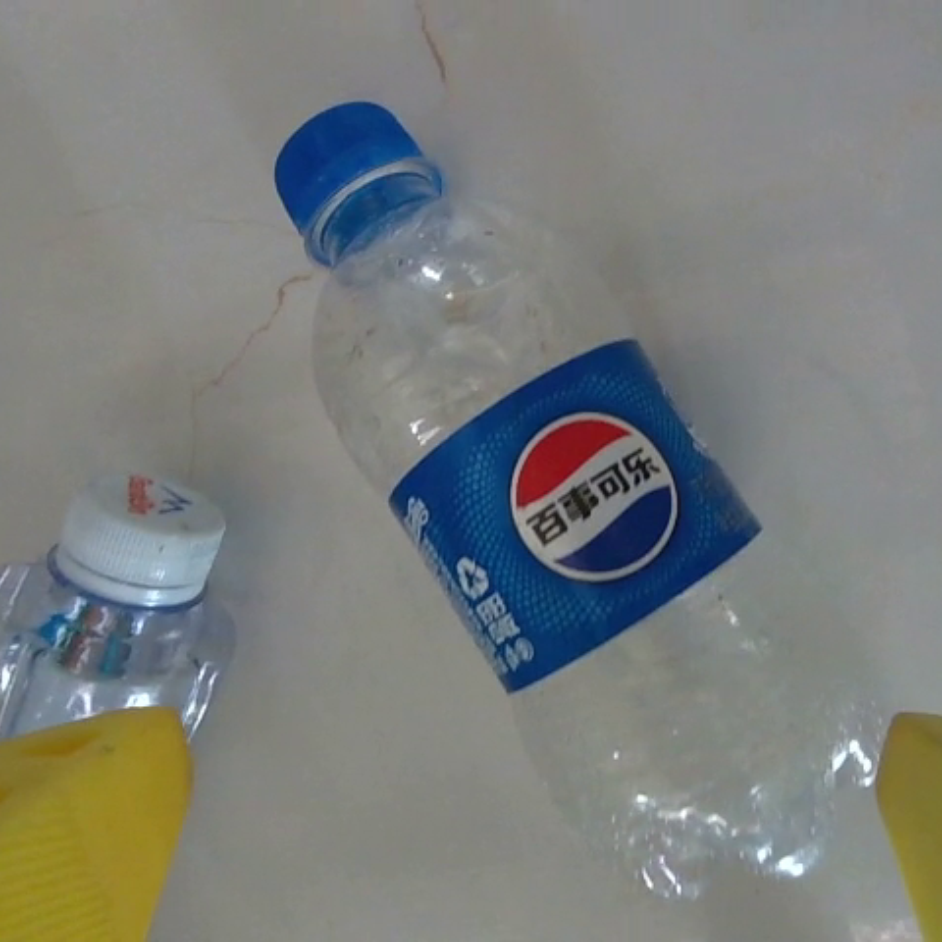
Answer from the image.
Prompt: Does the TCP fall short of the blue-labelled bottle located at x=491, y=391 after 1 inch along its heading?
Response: Yes

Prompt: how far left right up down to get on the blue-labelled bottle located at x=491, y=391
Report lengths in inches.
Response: 0.3 inches to the left and 1.1 inches up

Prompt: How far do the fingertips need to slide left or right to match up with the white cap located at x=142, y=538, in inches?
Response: 3.2 inches to the left

